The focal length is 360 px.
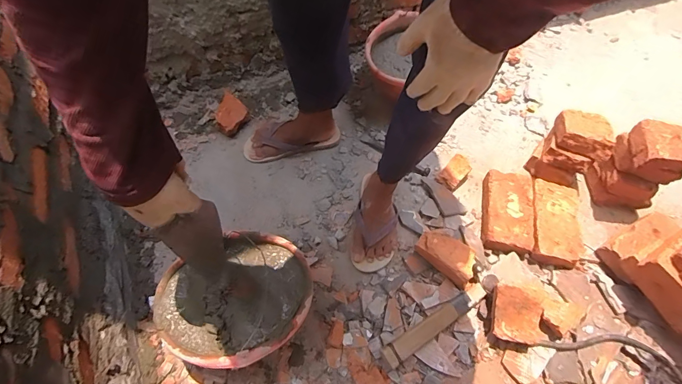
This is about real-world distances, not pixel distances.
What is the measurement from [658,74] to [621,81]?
134 millimetres

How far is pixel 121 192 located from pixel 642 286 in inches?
37.66

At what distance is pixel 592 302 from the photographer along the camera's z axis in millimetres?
793

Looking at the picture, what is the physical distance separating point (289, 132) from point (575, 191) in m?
0.714

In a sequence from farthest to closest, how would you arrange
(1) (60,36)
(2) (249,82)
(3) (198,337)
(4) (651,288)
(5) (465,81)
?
(2) (249,82) → (4) (651,288) → (3) (198,337) → (5) (465,81) → (1) (60,36)

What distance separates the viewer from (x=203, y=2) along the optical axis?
78.2 cm

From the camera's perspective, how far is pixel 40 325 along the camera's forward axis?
46.1cm

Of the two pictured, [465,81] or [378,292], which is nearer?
[465,81]

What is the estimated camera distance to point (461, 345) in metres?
0.730

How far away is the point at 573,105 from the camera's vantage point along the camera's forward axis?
3.700 ft

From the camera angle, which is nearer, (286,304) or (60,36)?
(60,36)

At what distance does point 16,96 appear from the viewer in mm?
599

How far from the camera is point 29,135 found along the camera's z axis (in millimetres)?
592

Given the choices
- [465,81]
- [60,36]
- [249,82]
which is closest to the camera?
[60,36]

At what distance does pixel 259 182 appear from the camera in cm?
88.6

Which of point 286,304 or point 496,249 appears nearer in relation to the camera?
point 286,304

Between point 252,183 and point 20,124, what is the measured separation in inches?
17.56

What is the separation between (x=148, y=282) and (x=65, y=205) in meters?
0.218

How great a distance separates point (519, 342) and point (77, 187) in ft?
2.965

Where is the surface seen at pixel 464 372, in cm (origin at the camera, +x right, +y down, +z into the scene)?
(23.8, 35.0, 70.4)

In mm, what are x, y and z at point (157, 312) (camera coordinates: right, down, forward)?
(-299, 196, 570)

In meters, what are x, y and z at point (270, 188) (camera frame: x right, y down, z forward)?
(-0.175, -0.009, 0.884)

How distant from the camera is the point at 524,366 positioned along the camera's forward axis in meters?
0.706
